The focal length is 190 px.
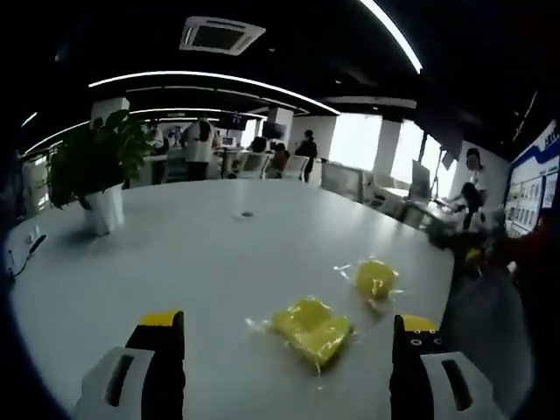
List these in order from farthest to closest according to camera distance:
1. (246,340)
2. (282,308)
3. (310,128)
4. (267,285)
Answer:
(310,128)
(267,285)
(282,308)
(246,340)

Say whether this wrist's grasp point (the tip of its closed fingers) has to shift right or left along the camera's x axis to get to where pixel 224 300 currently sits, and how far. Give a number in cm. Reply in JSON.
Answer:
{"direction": "left", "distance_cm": 9.8}

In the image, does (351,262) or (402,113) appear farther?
(402,113)

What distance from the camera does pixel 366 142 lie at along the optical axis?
13.877ft

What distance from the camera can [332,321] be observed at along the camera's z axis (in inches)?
8.17

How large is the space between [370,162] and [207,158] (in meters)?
3.84

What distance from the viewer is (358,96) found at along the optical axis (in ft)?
10.72

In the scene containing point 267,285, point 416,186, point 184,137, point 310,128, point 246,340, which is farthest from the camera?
point 310,128

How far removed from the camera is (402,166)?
3.65 meters

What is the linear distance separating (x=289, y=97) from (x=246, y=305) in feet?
18.35

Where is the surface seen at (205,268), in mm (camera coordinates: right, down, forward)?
(-158, 77, 316)

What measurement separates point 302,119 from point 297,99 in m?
1.13

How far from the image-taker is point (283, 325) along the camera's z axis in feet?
0.65

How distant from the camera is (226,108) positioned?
5.27 m

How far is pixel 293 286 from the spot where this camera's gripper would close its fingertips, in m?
0.20

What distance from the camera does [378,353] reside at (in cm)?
19.8

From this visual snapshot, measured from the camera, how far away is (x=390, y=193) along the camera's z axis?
79.57 inches

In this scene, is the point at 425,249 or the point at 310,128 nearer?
the point at 425,249

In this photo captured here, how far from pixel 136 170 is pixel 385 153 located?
4.82m

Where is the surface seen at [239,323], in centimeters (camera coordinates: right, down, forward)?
(-7.0, 13.4, 22.5)

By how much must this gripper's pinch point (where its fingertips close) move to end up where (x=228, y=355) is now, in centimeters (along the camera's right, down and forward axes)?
(-7.1, 10.5, 5.1)

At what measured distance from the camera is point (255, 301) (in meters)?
0.27

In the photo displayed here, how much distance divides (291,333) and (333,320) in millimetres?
57

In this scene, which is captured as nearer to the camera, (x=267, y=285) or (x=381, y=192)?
(x=267, y=285)

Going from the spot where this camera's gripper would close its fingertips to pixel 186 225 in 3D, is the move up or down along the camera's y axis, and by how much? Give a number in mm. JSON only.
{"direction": "up", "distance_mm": 54}

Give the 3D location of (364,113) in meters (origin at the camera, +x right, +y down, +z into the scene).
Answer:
(2.042, -3.099, 4.064)

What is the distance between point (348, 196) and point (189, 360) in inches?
62.94
